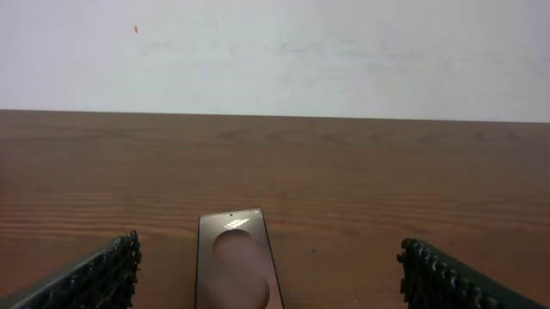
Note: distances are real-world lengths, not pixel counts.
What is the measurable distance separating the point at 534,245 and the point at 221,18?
586mm

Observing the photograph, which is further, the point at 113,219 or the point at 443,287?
the point at 113,219

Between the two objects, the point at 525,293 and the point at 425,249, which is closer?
the point at 425,249

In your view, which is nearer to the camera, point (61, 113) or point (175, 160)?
point (175, 160)

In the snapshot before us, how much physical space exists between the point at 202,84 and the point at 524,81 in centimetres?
73.9

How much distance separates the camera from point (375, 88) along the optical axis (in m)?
0.621

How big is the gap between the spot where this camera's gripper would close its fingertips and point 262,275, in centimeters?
19.1

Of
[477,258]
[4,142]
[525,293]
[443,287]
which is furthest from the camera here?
[4,142]

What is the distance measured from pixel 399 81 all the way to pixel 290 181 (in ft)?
1.245

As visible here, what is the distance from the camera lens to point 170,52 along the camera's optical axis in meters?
0.544

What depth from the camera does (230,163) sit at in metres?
0.449

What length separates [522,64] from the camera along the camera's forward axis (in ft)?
2.054

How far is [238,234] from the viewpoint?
0.307 meters

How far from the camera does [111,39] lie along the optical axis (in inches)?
20.61

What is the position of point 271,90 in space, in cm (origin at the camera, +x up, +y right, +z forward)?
(13.9, -1.1, 60.1)

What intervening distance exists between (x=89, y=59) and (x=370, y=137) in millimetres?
574

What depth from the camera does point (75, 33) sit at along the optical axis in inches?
20.19

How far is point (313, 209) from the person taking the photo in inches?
14.46

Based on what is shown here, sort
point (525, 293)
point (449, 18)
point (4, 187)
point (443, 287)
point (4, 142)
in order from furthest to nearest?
1. point (449, 18)
2. point (4, 142)
3. point (4, 187)
4. point (525, 293)
5. point (443, 287)

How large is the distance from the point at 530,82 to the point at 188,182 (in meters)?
0.793

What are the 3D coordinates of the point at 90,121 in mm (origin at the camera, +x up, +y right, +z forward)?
(66, -367, 544)

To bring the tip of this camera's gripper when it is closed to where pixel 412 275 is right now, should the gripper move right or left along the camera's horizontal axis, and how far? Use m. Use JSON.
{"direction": "right", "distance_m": 0.045}

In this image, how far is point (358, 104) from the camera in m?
0.636

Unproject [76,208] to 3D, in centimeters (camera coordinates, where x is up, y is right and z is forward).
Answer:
(-6.5, -24.7, 34.0)

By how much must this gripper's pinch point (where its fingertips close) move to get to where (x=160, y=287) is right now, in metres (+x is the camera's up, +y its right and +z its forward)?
(-0.090, -0.108, 0.163)

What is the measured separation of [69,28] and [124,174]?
0.323m

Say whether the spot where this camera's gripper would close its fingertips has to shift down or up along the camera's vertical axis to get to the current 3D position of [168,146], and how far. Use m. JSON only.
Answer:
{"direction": "up", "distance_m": 0.049}
